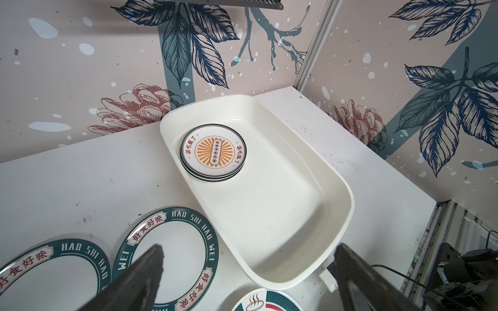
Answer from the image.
What side-to-side motion aligns the claw with the half-hidden lettered plate at (261,299) in meters?
=> Best guess: 0.028 m to the right.
Estimate the vertical offset, in the gripper frame, from the end-effector axis to the half-hidden lettered plate at (261,299). Give it in meters.
=> It's 0.285 m down.
How far forward of the tool tip is the half-hidden lettered plate at (261,299), along the tool axis in meters?
=> The half-hidden lettered plate at (261,299) is 0.112 m ahead.
